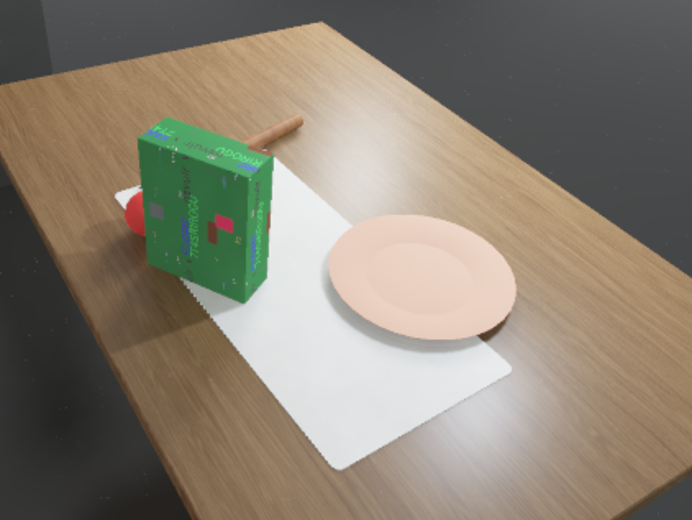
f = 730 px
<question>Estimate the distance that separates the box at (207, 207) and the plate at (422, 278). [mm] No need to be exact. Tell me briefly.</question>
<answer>It comes to 326 mm.</answer>
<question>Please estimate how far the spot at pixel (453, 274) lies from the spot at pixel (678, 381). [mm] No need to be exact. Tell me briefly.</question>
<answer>I get 306 mm.</answer>
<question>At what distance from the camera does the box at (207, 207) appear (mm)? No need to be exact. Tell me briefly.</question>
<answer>Somewhere near 887 mm.</answer>
